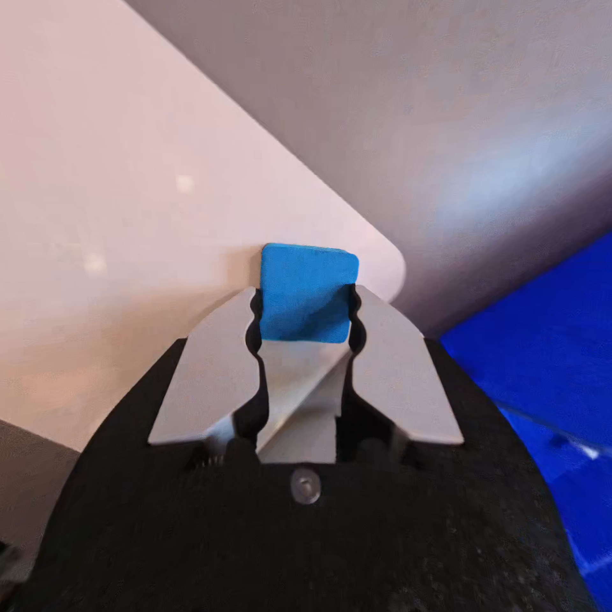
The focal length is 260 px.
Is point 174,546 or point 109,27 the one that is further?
point 109,27

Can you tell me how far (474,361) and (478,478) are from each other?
0.095 m

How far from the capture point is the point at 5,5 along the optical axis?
106 mm

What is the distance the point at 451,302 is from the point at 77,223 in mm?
219

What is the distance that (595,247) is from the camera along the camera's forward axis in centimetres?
15.7

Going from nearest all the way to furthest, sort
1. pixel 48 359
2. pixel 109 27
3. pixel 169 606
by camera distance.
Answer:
pixel 169 606 < pixel 109 27 < pixel 48 359

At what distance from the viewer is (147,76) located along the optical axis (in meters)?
0.117

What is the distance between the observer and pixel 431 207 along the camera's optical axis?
147mm

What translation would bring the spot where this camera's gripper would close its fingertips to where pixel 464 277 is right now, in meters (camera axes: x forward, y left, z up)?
(0.018, -0.100, 0.010)

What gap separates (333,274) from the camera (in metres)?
0.130

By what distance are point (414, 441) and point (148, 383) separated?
7.4cm

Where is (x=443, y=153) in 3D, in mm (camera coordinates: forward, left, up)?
(139, -75, 83)

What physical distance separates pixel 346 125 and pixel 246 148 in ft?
0.171

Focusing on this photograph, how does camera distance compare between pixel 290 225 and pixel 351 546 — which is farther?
pixel 290 225

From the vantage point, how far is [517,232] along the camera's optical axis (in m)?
0.156

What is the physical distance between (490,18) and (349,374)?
0.594 ft

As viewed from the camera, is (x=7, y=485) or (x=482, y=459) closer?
(x=482, y=459)

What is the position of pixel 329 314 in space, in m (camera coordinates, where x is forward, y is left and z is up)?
(0.135, -0.013, -0.004)

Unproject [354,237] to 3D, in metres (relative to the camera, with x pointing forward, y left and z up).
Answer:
(0.148, -0.028, 0.039)

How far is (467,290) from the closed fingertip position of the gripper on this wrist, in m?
0.106

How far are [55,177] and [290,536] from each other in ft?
0.583

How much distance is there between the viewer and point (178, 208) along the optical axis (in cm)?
13.5

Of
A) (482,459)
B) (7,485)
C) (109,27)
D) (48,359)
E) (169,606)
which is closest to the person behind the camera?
(169,606)

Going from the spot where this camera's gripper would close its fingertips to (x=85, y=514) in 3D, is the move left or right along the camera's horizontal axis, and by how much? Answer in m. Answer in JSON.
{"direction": "left", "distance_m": 0.042}

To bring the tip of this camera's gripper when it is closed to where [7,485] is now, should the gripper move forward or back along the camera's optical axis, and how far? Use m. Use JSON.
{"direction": "forward", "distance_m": 0.033}

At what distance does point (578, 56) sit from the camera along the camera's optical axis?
131 millimetres

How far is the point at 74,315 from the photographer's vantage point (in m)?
0.146
